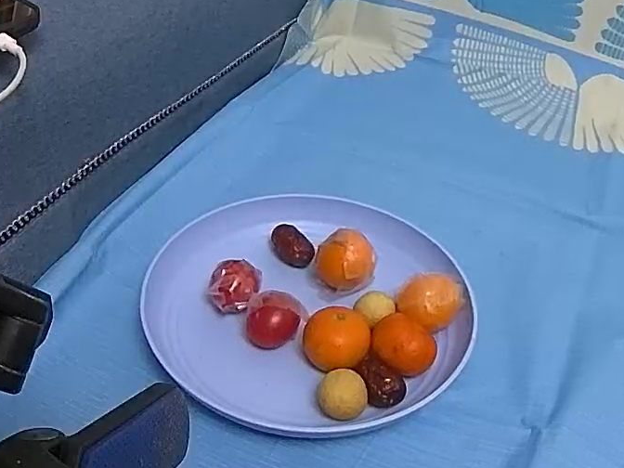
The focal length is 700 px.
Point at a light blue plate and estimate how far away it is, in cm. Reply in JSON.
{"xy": [262, 389], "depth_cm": 37.3}
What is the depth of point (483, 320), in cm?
44.8
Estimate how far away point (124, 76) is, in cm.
46.4
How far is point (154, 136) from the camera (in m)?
0.519
